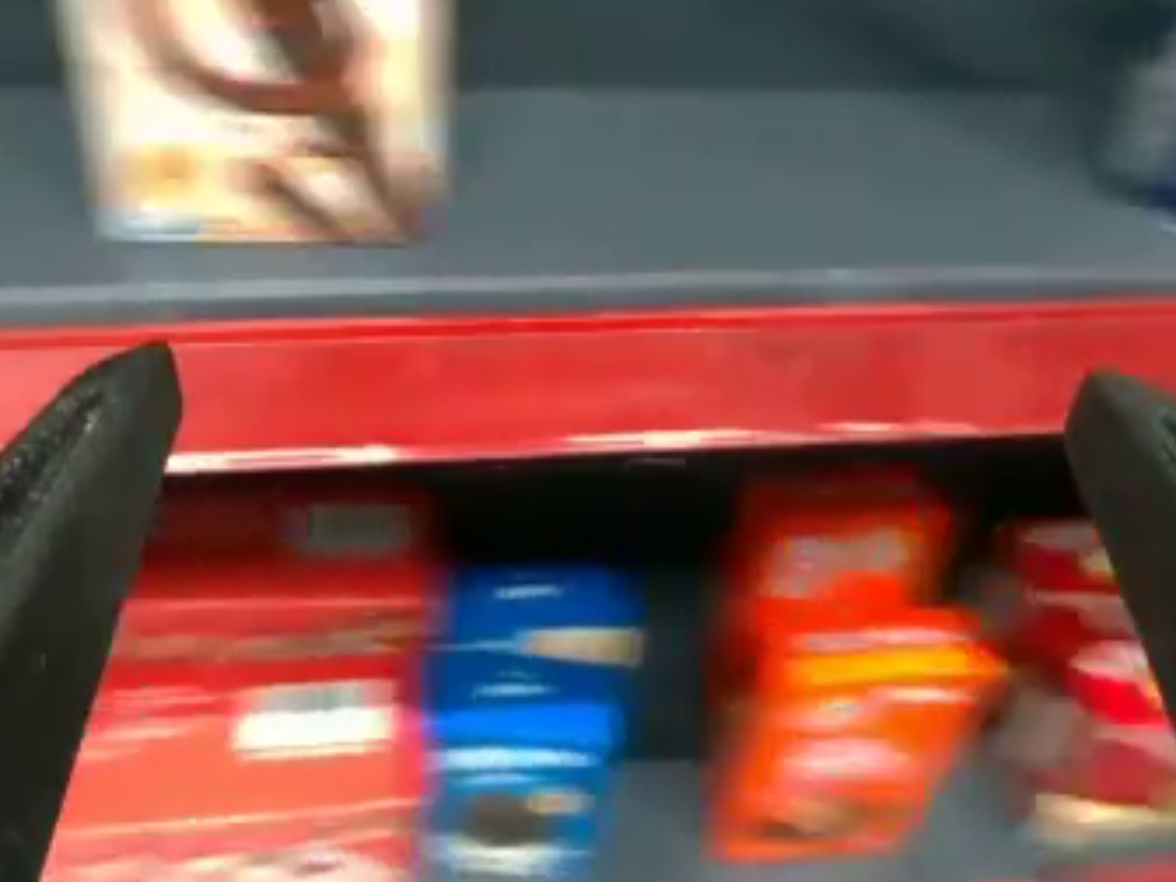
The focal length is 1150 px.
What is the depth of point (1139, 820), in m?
0.666
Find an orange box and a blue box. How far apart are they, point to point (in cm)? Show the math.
Orange box: at (855, 719), depth ≈ 57.5 cm
Blue box: at (537, 659), depth ≈ 58.5 cm
Gap across the image ≈ 16.2 cm
Depth gap = 58.5 - 57.5 = 1.0 cm
Straight-line distance = sqrt(gap across the image^2 + depth gap^2) = sqrt(16.2^2 + 1.0^2) = 16.2 cm
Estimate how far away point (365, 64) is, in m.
0.291
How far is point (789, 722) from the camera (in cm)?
57.3
